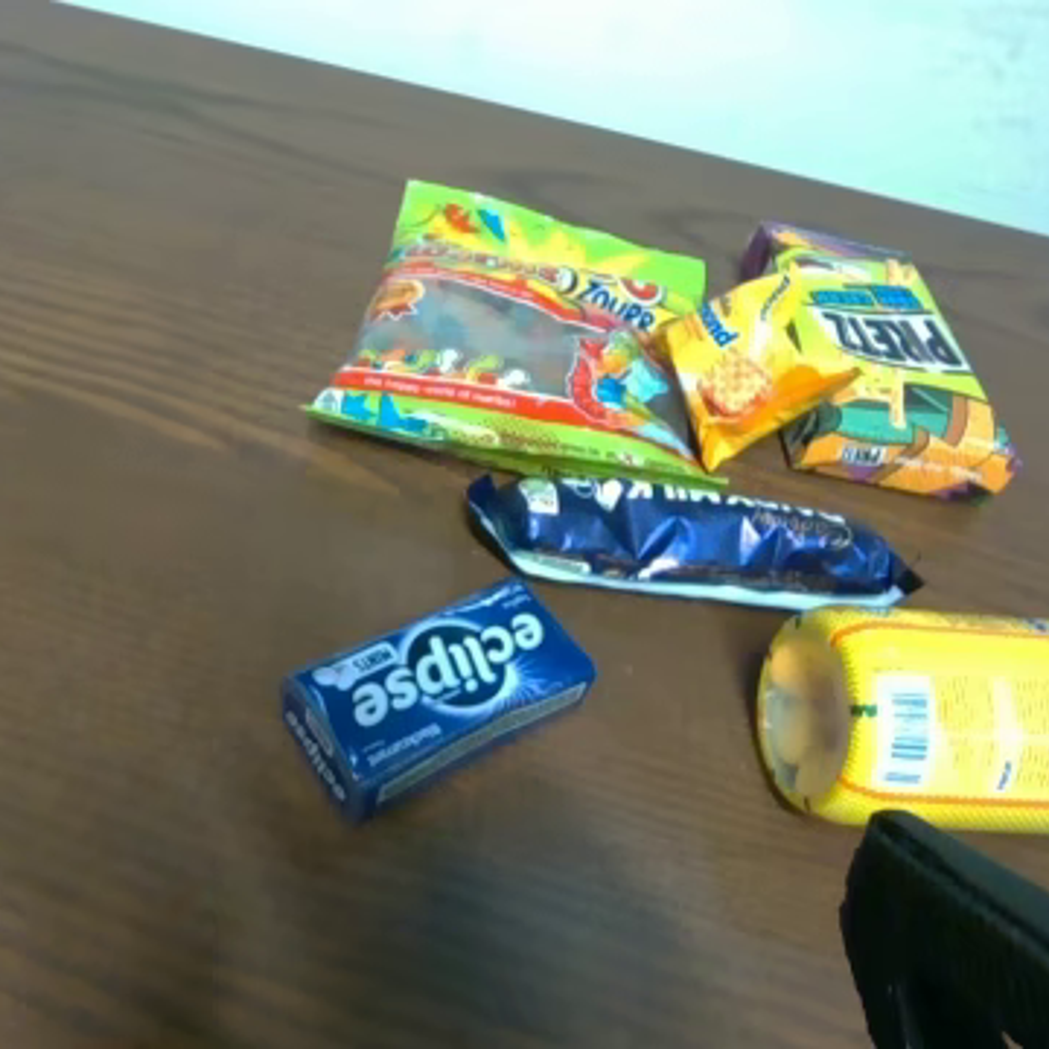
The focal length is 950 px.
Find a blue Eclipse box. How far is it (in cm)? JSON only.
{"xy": [435, 692], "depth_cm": 24.7}
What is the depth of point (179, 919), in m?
0.220
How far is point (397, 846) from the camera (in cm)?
24.0
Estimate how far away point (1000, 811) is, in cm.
23.6
